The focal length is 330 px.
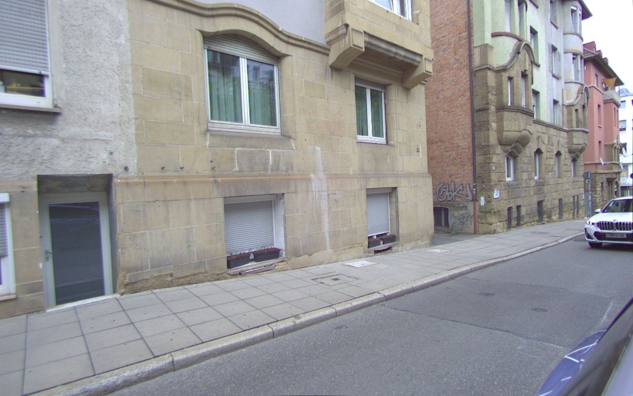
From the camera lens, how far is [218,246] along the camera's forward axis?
610cm

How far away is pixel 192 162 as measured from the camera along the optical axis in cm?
593

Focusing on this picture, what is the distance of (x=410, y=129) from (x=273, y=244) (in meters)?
5.84

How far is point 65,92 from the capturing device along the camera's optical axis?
4.74 meters

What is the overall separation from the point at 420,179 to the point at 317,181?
4.33 meters

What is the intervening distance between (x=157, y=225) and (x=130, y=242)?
18.3 inches

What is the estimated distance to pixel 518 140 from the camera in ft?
50.9

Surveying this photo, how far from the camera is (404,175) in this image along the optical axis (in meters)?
9.99

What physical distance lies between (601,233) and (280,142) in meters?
10.4

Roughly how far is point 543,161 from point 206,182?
20.2m

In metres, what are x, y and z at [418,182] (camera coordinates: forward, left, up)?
(10.42, -3.37, 0.36)

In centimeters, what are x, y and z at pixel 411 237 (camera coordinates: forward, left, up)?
(1015, -309, -129)

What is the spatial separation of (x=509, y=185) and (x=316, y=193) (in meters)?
11.9

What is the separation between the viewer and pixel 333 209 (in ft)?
26.3

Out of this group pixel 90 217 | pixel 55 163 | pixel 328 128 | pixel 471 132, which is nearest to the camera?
pixel 55 163

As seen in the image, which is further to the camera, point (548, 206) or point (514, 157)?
point (548, 206)

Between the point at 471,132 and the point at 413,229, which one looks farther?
the point at 471,132

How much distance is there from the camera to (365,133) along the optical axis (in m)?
9.72

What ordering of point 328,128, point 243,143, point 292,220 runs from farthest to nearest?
1. point 328,128
2. point 292,220
3. point 243,143

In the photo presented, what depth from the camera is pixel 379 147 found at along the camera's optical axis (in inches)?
368

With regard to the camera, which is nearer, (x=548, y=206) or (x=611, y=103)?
(x=548, y=206)

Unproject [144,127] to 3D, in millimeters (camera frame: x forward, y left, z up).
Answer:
(5422, 2777, 1060)

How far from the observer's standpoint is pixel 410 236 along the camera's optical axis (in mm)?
10078
